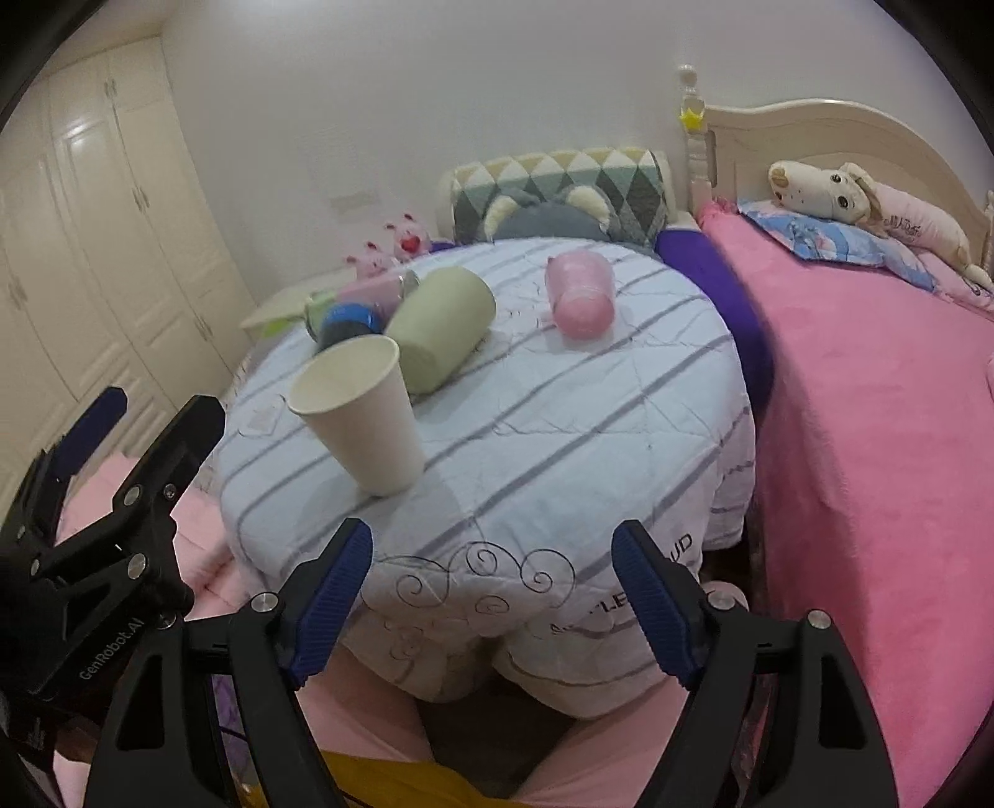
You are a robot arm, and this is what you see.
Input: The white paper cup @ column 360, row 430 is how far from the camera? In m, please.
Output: Somewhere near 0.196 m.
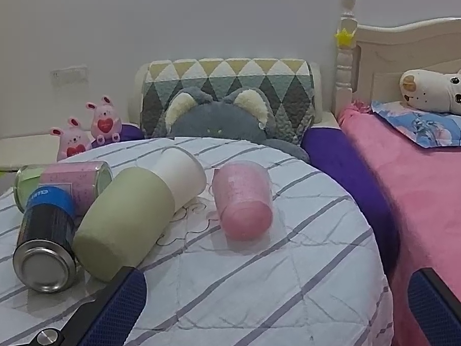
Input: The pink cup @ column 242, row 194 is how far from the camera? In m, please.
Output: Somewhere near 0.306 m.
